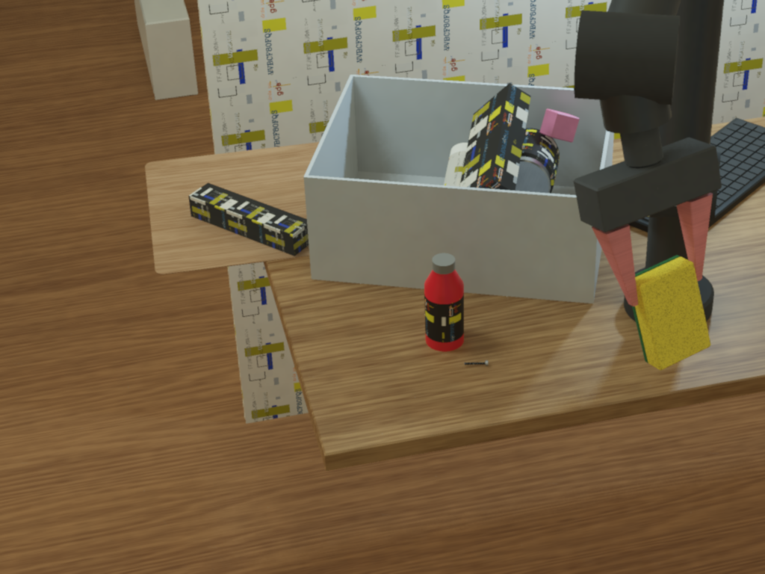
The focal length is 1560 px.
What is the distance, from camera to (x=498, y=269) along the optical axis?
84.33 inches

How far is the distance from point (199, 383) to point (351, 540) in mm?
572

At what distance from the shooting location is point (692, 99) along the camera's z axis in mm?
1933

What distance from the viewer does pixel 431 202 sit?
2101 mm

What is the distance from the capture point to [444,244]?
2.136 meters

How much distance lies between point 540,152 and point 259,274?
853mm

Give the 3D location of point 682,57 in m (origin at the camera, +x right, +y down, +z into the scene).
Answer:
(0.369, -0.282, 1.914)

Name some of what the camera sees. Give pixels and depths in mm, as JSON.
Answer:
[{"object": "box", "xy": [249, 218], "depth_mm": 2281}, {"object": "block", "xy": [559, 125], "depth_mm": 2257}]

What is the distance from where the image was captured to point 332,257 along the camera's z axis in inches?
86.06

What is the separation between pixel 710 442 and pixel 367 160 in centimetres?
102.5

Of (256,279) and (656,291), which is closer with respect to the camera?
(656,291)

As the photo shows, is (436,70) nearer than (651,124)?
No

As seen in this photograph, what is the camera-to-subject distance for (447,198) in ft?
6.862

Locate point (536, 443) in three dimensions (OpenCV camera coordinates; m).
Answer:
(0.301, 0.307, 3.047)

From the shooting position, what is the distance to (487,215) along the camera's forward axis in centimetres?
209.5

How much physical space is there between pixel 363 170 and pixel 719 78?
0.839m

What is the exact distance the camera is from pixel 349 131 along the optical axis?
2.358 m

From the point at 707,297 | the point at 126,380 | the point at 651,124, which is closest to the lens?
the point at 651,124
